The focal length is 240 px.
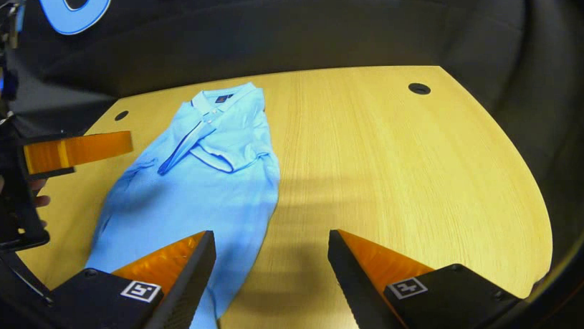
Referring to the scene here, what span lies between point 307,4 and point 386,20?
0.195m

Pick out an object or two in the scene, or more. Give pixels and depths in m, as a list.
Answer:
- shirt (196, 186): 0.342 m

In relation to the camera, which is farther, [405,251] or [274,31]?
[274,31]

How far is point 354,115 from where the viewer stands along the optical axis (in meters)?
0.414

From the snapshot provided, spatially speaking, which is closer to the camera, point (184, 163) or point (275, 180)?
point (275, 180)

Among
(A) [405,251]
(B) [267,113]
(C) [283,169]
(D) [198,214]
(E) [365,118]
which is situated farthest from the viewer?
(B) [267,113]

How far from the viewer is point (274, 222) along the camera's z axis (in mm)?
288

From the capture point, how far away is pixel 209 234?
142 millimetres

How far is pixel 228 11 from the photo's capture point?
38.4 centimetres

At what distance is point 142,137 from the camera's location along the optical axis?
0.452 metres

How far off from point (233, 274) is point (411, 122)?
39.7 centimetres

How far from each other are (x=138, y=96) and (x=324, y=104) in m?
0.623

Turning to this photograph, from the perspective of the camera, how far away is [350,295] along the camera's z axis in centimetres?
10.3

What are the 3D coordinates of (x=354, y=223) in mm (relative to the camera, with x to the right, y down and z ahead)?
(77, 84, 269)

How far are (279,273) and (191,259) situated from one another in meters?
0.161

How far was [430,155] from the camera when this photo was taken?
0.324 m

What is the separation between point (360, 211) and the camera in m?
0.279

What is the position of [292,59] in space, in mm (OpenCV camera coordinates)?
(5, -305, 537)
